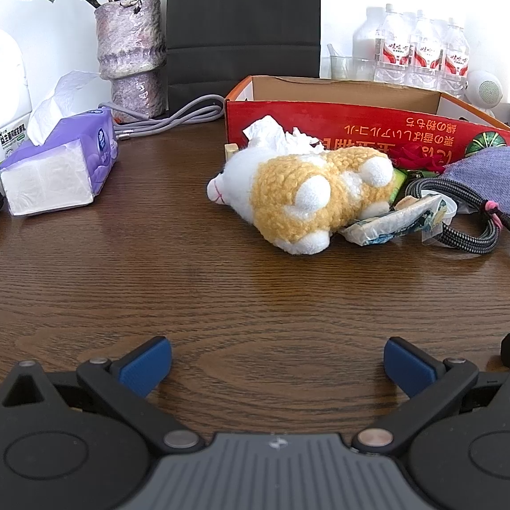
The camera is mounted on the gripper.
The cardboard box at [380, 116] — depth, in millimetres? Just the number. 289
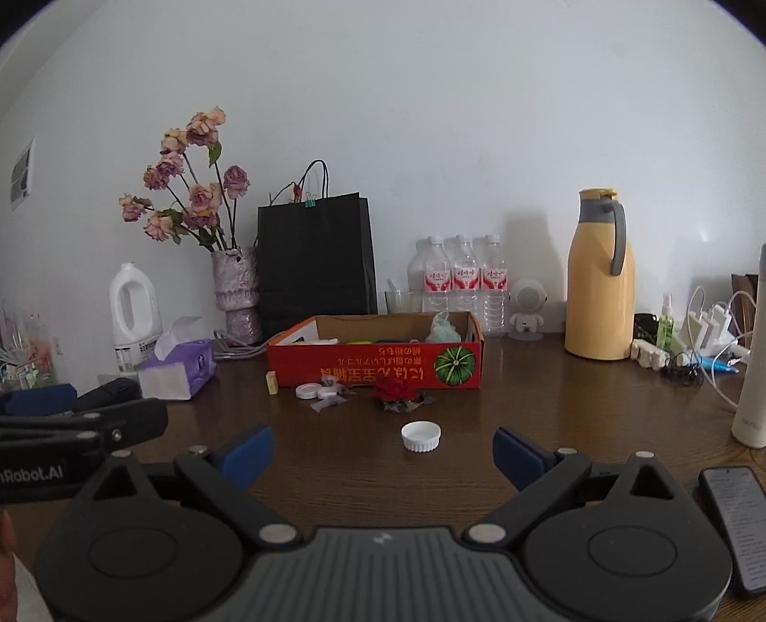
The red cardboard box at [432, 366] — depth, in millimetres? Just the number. 495
